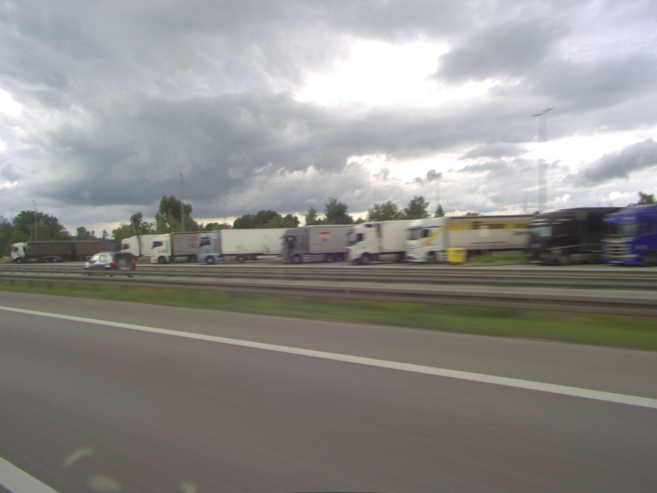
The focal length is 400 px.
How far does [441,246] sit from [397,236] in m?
4.77

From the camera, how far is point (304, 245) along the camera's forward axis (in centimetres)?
4343

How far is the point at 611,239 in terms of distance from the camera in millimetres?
27262

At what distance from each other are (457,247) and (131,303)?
26510 mm

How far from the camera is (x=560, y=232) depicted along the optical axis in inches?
1135

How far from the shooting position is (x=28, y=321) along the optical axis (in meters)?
9.31

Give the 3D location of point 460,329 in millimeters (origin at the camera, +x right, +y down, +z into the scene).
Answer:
(2591, 1563, 7815)

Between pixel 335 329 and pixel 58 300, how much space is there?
11.0 m

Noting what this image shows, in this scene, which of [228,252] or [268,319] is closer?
[268,319]

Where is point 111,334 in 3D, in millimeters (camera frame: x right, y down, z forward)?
(-4170, 1626, 7795)

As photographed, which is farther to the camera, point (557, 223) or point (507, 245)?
point (507, 245)

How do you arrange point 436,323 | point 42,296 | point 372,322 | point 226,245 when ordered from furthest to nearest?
point 226,245 → point 42,296 → point 372,322 → point 436,323

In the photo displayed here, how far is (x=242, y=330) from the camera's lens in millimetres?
8060

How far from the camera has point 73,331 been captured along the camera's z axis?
26.8 feet

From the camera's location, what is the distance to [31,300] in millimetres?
13948

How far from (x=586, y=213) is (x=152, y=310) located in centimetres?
2971

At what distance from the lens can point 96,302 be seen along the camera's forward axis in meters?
13.2

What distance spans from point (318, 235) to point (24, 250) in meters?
65.6

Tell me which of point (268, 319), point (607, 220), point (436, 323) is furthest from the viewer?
point (607, 220)

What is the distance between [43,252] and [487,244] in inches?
3166

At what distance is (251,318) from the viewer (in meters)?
9.70

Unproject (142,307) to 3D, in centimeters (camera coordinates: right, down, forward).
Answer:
(-548, 172, 1193)

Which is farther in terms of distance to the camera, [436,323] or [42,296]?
[42,296]
